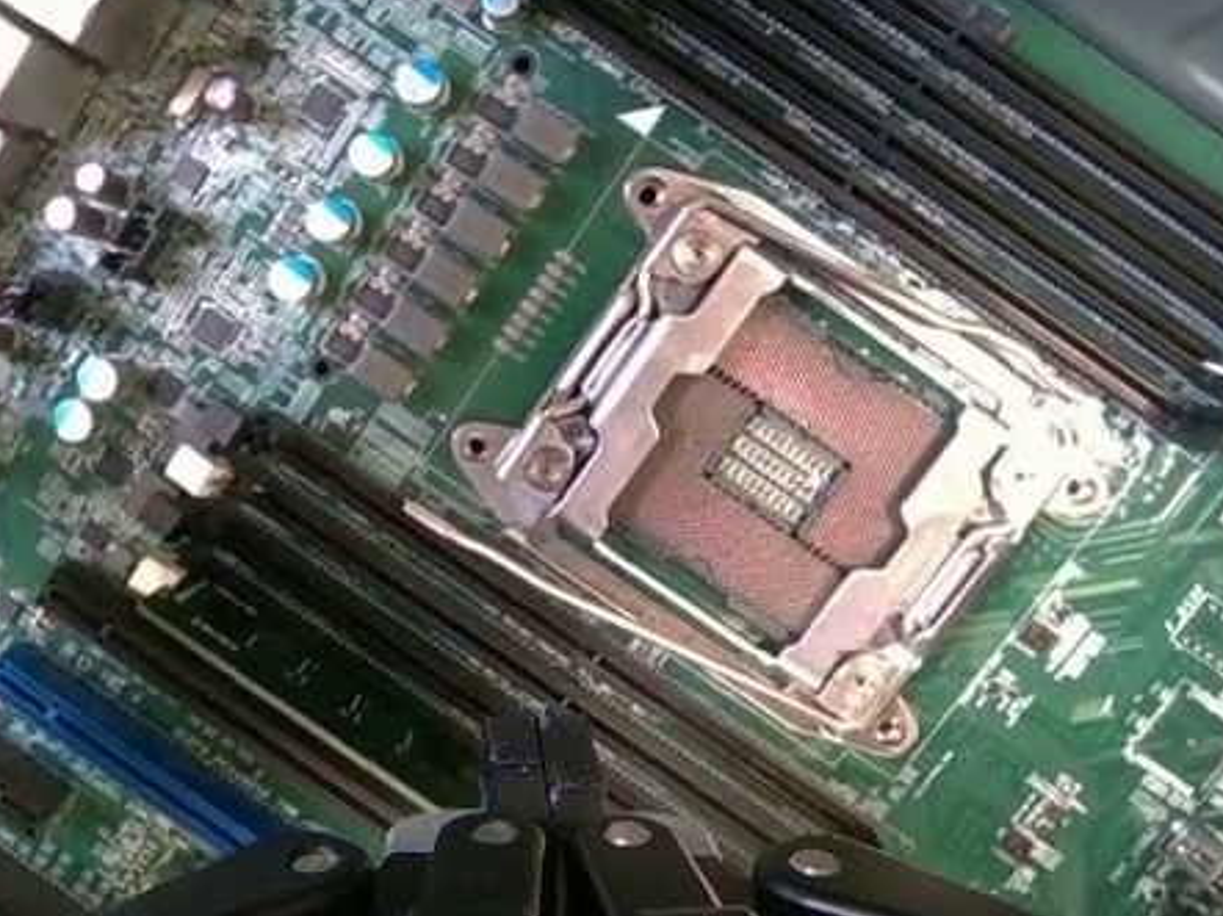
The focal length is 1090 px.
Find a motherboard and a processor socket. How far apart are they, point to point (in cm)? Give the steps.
Motherboard: at (405, 125), depth ≈ 19.8 cm
Processor socket: at (792, 458), depth ≈ 19.8 cm
Offset across the image ≈ 9.3 cm
Depth offset = 19.8 − 19.8 = 0.0 cm
Distance = √(offset across the image² + depth offset²) = √(9.3² + 0.0²) = 9.3 cm
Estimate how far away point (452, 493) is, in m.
0.204
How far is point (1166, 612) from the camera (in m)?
0.195
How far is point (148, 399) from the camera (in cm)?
20.8
